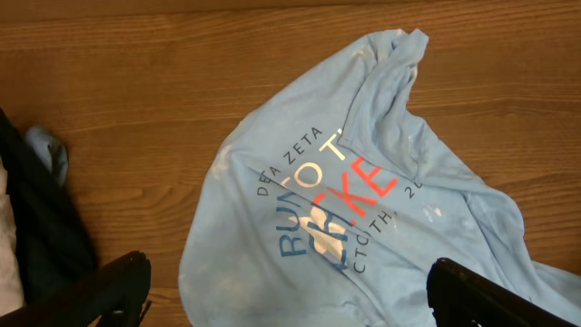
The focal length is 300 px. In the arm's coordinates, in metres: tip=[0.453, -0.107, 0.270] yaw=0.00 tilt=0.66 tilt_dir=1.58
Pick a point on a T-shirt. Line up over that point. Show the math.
T-shirt: at (343, 199)
Where the gripper would land: (291, 237)
Gap right in the picture ≈ 0.064 m
Gap up in the picture ≈ 0.046 m
Picture right, in the arm's axes = (cos(yaw), sin(yaw)) = (cos(0.00), sin(0.00)) = (1.000, 0.000)
Picture up, in the arm's axes = (-sin(yaw), cos(yaw)) = (0.000, 1.000)
Move = gap right × picture right + gap up × picture up = 0.064 × (1.000, 0.000) + 0.046 × (0.000, 1.000) = (0.064, 0.046) m
Target = tip + move = (0.453, -0.107) + (0.064, 0.046) = (0.517, -0.061) m
Distance to move = √(0.064² + 0.046²) = 0.079 m
Lined up before the move (within 0.02 m)? 0.079 ≥ 0.02, so no
